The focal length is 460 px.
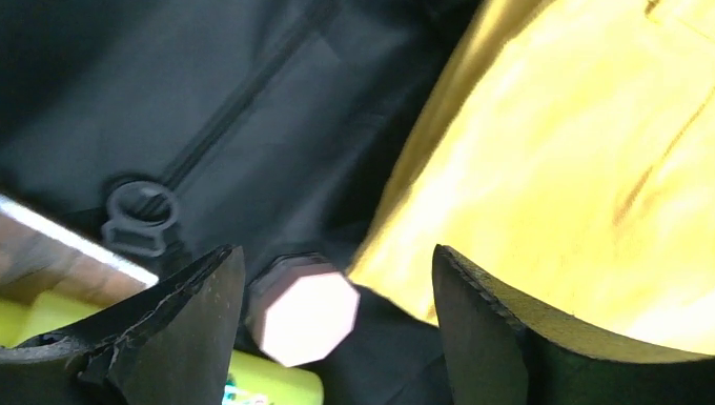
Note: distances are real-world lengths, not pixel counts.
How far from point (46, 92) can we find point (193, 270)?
0.574 feet

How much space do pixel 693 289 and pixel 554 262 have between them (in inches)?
3.47

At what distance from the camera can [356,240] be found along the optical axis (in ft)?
0.998

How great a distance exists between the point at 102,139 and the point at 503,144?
21.4 centimetres

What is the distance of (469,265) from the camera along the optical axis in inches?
4.76

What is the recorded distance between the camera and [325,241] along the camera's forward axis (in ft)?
0.979

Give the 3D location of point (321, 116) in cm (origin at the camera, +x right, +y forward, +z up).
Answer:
(-2.3, 29.0, 5.5)

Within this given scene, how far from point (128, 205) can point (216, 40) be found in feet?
0.345

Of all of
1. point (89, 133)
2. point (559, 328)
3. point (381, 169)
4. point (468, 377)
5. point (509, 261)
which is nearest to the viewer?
point (559, 328)

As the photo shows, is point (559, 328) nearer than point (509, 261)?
Yes

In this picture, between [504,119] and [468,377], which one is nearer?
[468,377]

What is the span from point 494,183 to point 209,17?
0.599 feet

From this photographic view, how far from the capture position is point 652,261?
0.898ft

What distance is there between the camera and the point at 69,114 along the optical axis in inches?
9.05

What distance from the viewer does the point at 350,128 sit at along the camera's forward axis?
0.295m

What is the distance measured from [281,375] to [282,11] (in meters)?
0.215

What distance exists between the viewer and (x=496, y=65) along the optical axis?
22.8cm

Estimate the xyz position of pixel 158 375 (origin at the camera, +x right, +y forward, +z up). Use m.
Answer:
(-0.035, 0.079, -0.030)

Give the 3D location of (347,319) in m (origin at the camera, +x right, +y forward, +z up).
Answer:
(-0.007, 0.294, -0.075)

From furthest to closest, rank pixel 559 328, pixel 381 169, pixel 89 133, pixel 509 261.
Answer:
pixel 381 169 → pixel 509 261 → pixel 89 133 → pixel 559 328

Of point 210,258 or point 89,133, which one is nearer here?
point 210,258

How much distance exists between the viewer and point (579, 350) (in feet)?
0.224

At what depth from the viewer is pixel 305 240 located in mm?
295
